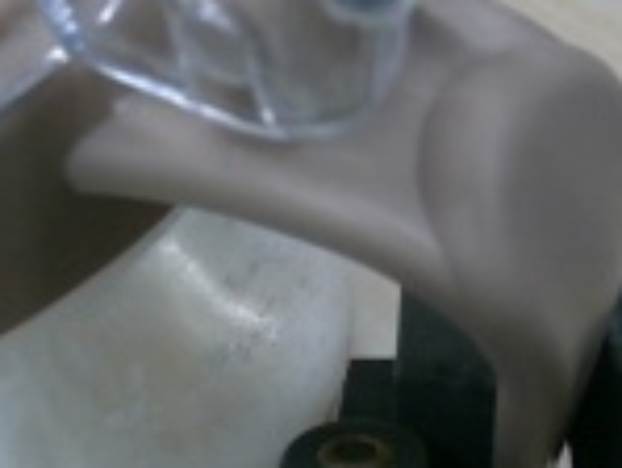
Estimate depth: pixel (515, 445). 7.9 cm
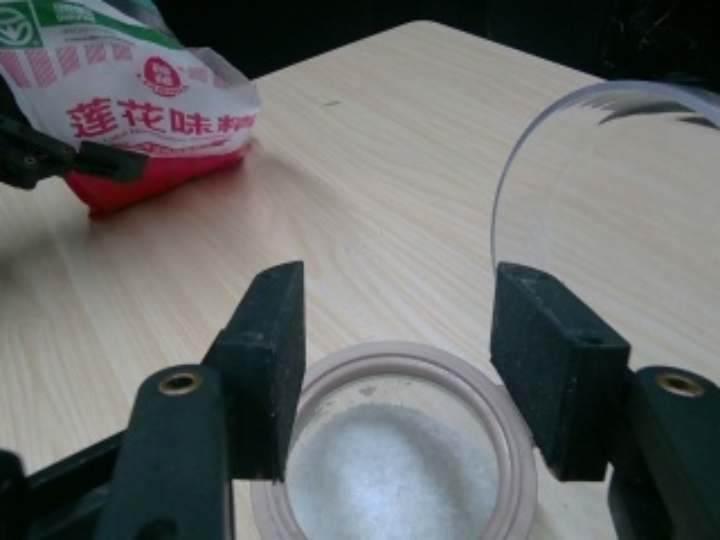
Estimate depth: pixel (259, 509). 12.9 cm
